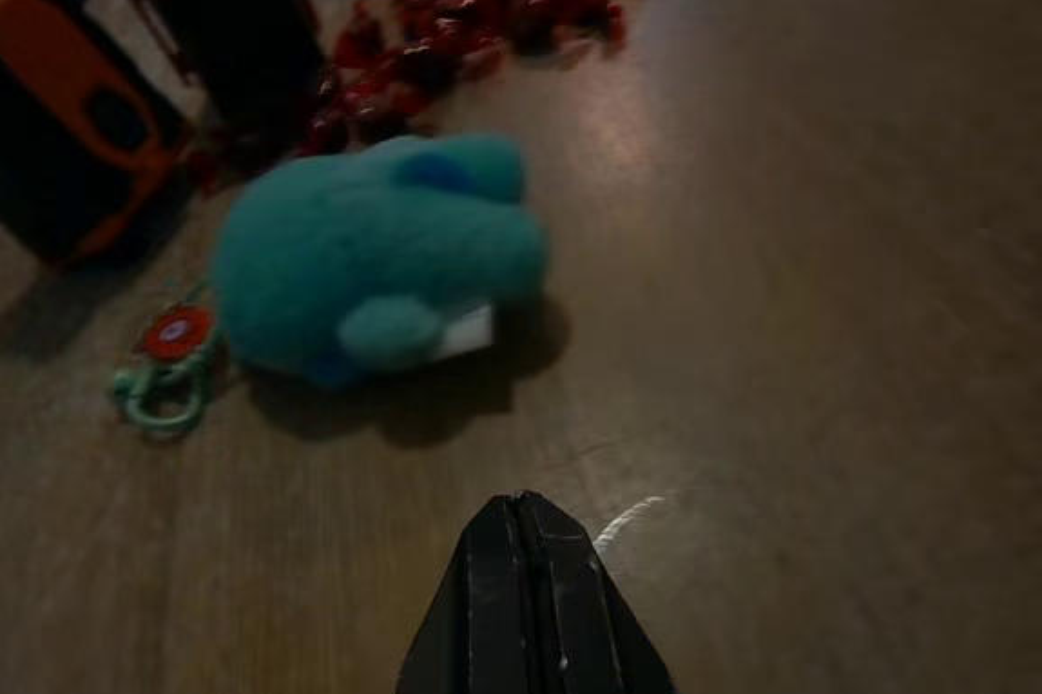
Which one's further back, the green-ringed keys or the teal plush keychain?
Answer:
the green-ringed keys
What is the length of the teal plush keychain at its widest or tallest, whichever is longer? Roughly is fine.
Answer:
about 9 cm
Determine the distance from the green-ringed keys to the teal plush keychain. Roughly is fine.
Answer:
about 9 cm
